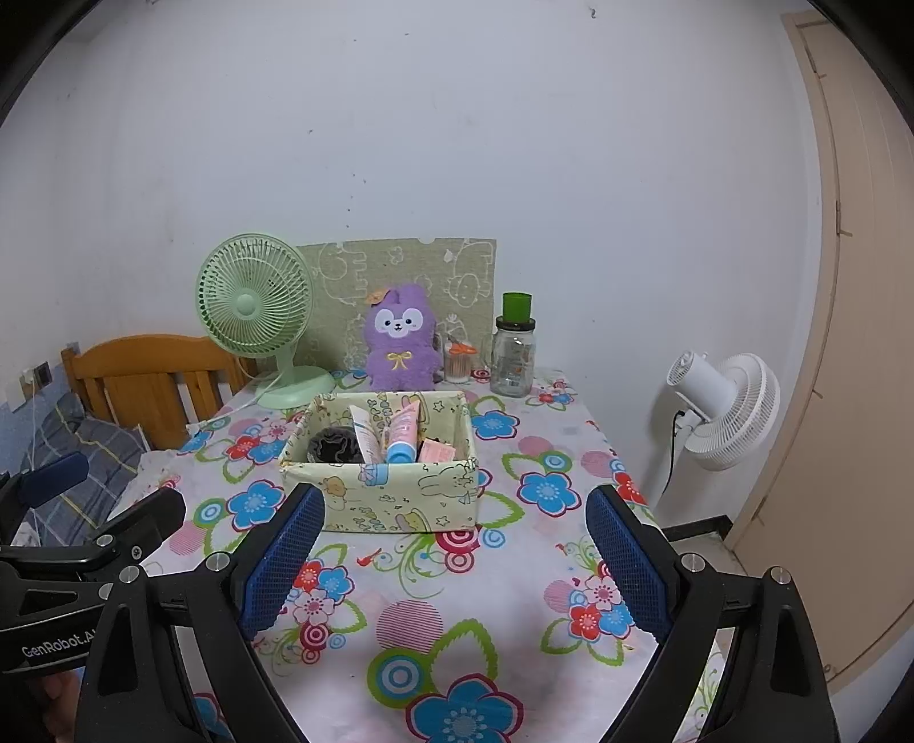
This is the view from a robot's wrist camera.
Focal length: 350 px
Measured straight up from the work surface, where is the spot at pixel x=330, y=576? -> 0 millimetres
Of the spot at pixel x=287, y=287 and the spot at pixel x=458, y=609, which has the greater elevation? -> The spot at pixel x=287, y=287
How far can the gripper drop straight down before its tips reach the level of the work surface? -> 206 millimetres
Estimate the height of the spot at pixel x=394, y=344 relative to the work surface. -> 96 millimetres
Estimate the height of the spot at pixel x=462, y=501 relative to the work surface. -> 51 millimetres
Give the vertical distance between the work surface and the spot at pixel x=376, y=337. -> 105 millimetres
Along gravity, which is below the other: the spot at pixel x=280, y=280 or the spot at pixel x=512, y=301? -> The spot at pixel x=512, y=301
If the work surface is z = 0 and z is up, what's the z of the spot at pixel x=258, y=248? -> 297 millimetres
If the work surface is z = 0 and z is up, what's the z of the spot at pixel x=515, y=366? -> 62 millimetres
